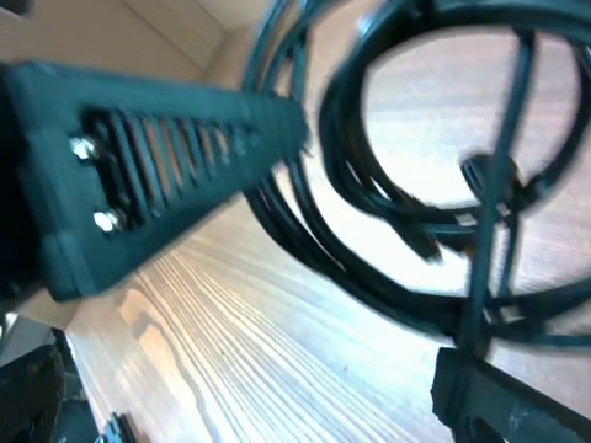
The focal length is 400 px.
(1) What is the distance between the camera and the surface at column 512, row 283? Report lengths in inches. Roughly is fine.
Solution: 12 inches
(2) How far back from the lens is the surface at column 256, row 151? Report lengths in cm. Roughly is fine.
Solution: 12 centimeters
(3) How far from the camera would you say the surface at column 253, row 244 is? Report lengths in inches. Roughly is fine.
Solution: 20 inches
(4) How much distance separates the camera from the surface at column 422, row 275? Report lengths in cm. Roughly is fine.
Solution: 34 centimeters
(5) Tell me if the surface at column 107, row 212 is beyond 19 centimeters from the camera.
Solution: no
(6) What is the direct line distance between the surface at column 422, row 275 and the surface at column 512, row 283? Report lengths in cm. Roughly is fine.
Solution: 7 centimeters
